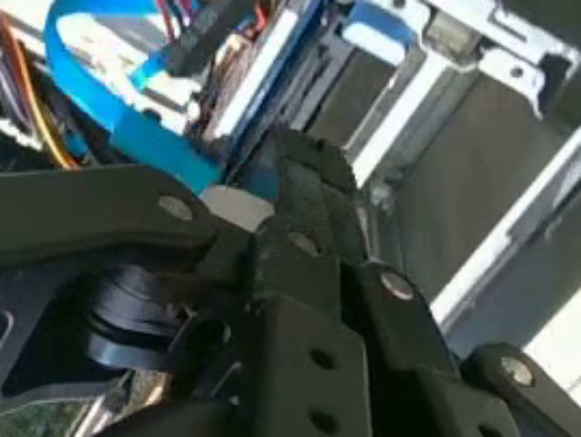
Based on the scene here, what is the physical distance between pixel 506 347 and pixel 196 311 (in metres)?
0.047

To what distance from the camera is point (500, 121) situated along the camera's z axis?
0.318 metres

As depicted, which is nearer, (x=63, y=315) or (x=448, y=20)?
(x=63, y=315)

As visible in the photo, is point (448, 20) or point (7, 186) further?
point (448, 20)

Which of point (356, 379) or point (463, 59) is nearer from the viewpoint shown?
point (356, 379)

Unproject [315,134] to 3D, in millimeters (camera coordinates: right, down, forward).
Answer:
(7, -24, 241)

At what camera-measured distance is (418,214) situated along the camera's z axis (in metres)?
0.368

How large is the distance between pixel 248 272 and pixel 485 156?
220mm

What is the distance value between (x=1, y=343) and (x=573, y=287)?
0.177m

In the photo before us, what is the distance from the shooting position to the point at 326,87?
0.233m

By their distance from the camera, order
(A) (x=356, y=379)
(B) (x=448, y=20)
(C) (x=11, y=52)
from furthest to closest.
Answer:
1. (C) (x=11, y=52)
2. (B) (x=448, y=20)
3. (A) (x=356, y=379)

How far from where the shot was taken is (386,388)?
0.374 feet

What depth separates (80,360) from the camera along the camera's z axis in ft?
0.362

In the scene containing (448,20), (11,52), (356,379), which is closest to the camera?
(356,379)

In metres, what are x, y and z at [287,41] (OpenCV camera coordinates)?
(-0.001, -0.048, 0.233)

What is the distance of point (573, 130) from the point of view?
0.218 meters

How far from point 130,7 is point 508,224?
4.94 inches

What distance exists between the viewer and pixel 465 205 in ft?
1.052

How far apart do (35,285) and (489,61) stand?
6.15 inches

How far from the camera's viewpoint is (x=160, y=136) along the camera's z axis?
0.638 ft

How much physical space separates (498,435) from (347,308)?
0.033m

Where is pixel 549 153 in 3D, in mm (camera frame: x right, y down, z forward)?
(69, -17, 232)

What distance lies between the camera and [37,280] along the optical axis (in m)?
0.096
